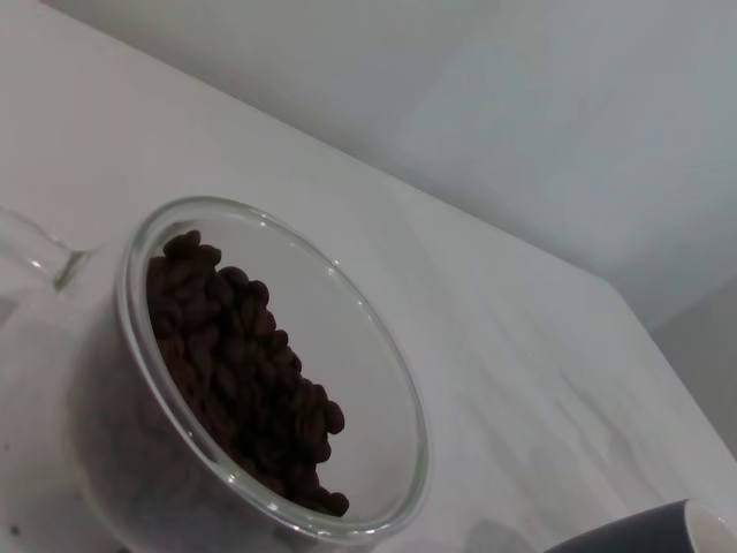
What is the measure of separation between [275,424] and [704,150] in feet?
2.19

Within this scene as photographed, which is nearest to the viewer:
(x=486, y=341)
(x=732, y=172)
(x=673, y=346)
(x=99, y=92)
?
(x=99, y=92)

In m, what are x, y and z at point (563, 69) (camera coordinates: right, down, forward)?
(0.151, -0.157, 0.528)

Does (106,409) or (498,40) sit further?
(498,40)

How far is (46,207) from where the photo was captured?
24.5 centimetres

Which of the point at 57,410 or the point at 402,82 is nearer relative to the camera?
the point at 57,410

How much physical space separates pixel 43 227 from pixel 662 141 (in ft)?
1.94

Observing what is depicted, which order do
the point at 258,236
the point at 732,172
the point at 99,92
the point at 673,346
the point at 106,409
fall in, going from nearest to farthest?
the point at 106,409 < the point at 258,236 < the point at 99,92 < the point at 732,172 < the point at 673,346

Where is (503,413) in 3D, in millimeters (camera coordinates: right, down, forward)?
(85, 79, 417)

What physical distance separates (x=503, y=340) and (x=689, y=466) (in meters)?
0.27

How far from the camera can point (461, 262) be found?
0.53 meters

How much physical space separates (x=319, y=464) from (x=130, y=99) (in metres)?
0.22

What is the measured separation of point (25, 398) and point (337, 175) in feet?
0.95

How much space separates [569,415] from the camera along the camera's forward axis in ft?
1.62

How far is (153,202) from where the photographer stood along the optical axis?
29.2cm

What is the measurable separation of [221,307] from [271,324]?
0.02m

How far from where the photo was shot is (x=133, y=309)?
0.436 feet

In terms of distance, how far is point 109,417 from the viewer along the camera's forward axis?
5.36 inches

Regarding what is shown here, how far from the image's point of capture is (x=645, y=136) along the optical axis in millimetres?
649

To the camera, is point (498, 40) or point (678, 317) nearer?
point (498, 40)

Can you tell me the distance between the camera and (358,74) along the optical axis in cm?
45.2

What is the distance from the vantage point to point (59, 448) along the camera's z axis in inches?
7.54

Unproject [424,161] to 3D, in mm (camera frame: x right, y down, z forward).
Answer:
(50, -93, 553)
